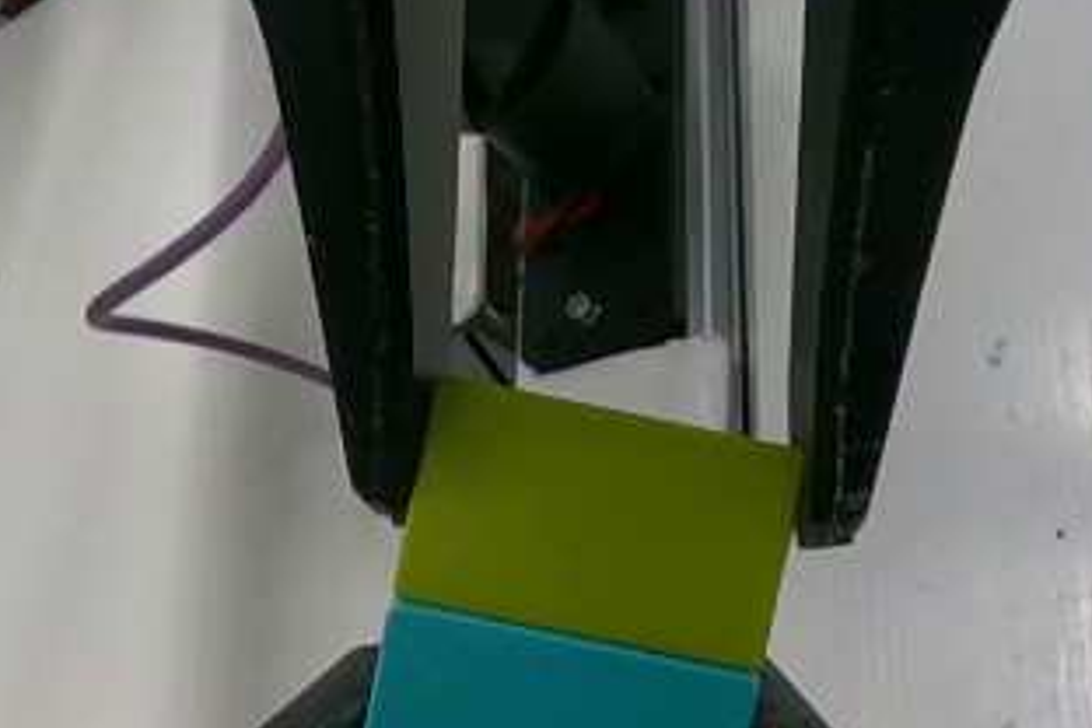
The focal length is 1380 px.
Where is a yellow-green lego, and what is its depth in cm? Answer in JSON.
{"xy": [561, 516], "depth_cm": 11.3}
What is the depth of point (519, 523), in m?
0.11
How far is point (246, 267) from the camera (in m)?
0.68
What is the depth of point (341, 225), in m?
0.10
